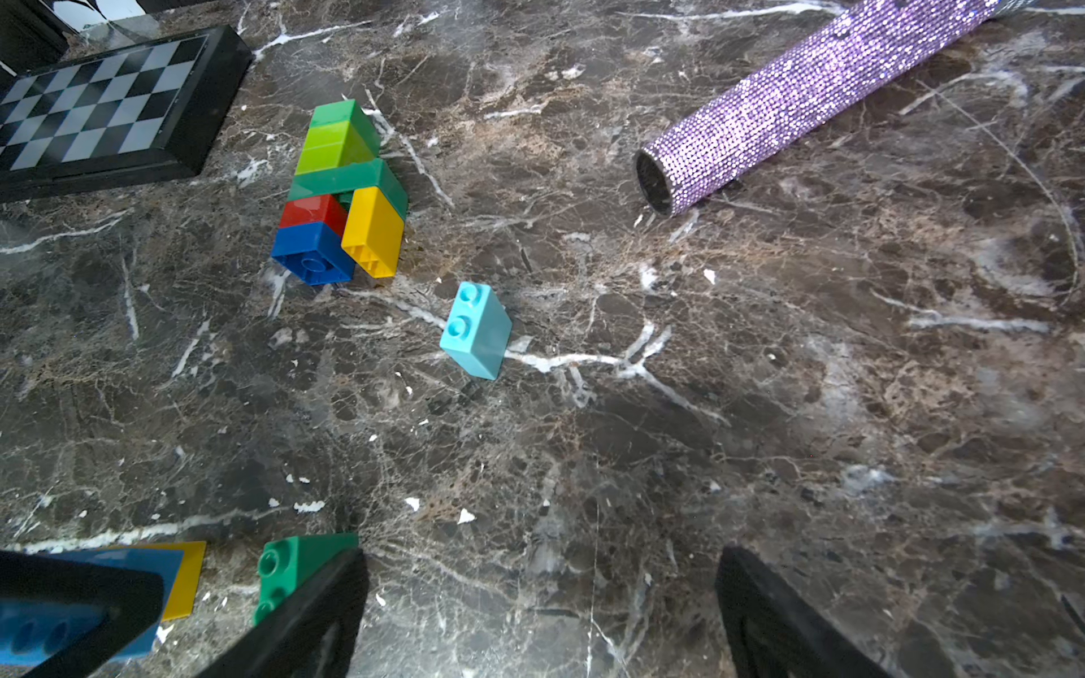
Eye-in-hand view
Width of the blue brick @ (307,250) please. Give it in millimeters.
40
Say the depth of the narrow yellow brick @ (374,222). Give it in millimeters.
221
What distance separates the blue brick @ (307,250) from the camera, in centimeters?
22
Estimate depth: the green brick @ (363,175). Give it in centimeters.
23
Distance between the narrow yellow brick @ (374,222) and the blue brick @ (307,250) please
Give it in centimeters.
4
